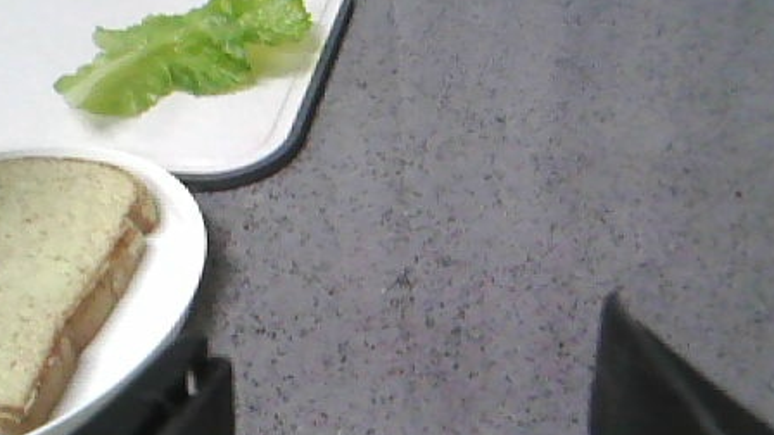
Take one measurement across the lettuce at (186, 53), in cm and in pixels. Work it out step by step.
Physical span ≈ 14.9 cm
Edges: (59, 91), (309, 17)
Span in pixels = √((309 - 59)² + (91 - 17)²) = 261 px
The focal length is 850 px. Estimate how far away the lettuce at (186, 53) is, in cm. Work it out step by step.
Distance = focal length · physical span / span in pixels = 850 · 14.9 / 261 = 48.5 cm
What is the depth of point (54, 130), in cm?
46.4
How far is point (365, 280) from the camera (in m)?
0.371
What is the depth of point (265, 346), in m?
0.343
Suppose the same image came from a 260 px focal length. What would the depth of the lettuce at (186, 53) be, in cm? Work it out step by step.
Distance = focal length · physical span / span in pixels = 260 · 14.9 / 261 = 14.8 cm
